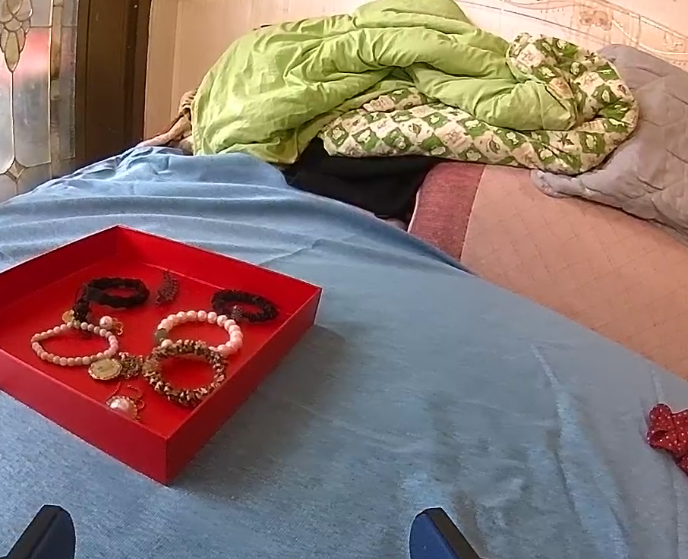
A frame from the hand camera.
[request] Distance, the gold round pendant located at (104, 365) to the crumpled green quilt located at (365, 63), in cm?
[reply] 71.3 centimeters
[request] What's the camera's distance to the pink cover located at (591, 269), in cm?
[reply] 65.5 centimeters
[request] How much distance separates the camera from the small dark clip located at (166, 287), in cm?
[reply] 40.6 centimeters
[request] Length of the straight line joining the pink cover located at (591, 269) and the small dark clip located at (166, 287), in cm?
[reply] 60.4 centimeters
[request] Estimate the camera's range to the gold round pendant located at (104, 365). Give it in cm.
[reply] 28.6 centimeters
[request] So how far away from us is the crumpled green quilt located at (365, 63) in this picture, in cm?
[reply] 79.1 centimeters
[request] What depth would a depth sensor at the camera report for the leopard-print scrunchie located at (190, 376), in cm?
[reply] 30.3 centimeters
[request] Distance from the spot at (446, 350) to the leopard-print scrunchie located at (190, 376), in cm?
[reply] 24.9 centimeters
